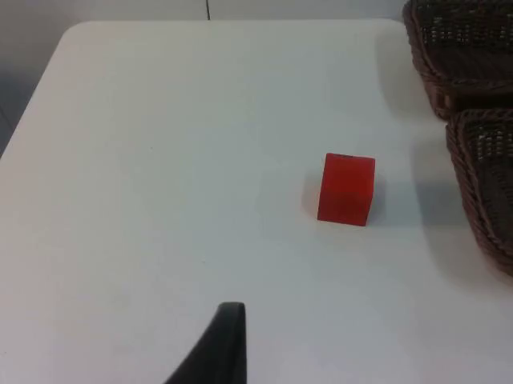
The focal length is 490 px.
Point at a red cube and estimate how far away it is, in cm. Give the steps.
Location: (345, 189)
Opposite edges: (342, 223), (352, 155)
Apparent span = sqrt((352 - 342)^2 + (223 - 155)^2) = 69 px
Actual span: about 6.8 cm
Distance from the camera = focal length * actual span / apparent span = 490 * 6.8 / 69 = 48.3 cm
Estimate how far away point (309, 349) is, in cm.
40.9
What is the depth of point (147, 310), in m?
0.434
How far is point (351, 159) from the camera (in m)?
0.481
